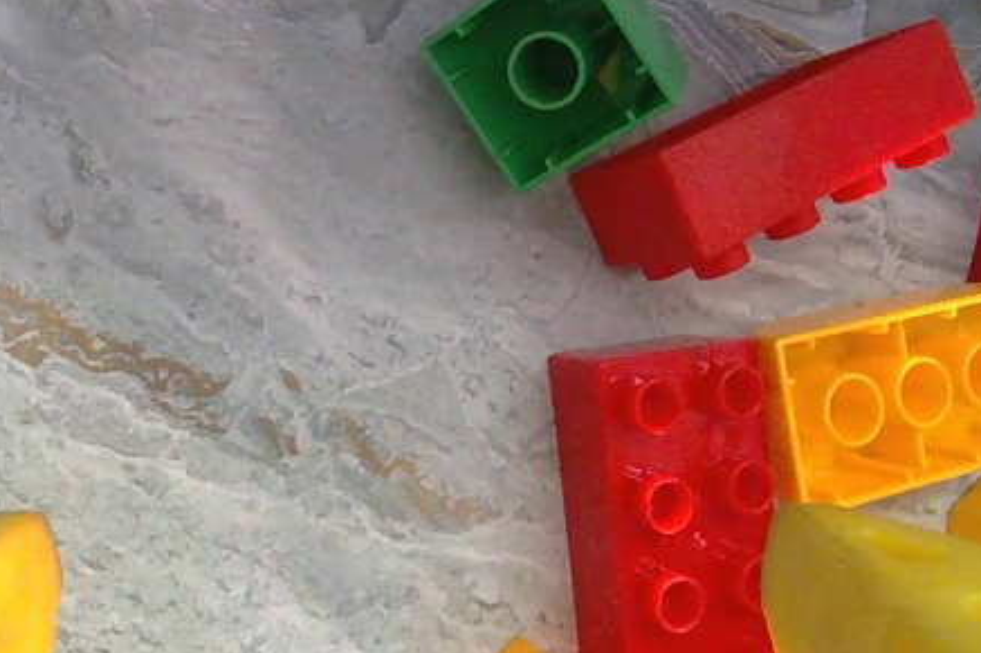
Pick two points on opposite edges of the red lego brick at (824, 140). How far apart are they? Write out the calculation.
Actual span ≈ 7.1 cm
Opposite edges: (599, 248), (964, 74)
Span in the image = √((964 - 599)² + (248 - 74)²) = 404 px
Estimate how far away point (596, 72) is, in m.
0.151
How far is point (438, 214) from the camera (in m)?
0.161
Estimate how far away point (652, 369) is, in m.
0.148
